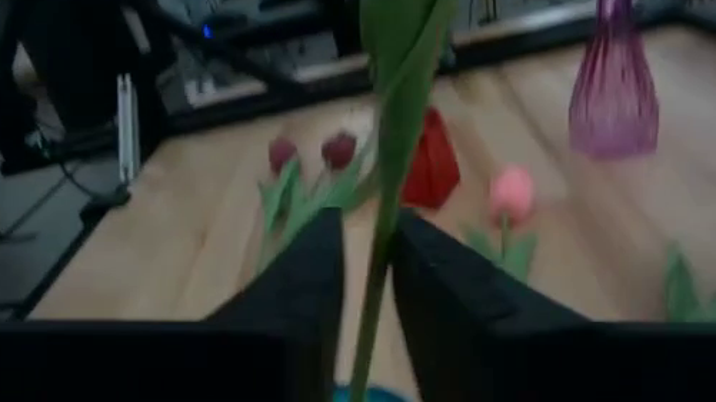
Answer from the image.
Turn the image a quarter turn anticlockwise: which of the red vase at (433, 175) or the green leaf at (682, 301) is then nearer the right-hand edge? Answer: the green leaf
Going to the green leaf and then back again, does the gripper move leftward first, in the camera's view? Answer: no
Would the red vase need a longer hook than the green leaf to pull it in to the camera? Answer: yes
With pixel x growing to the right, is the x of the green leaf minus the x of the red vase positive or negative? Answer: positive
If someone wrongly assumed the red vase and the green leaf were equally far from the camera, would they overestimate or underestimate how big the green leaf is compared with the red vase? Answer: overestimate
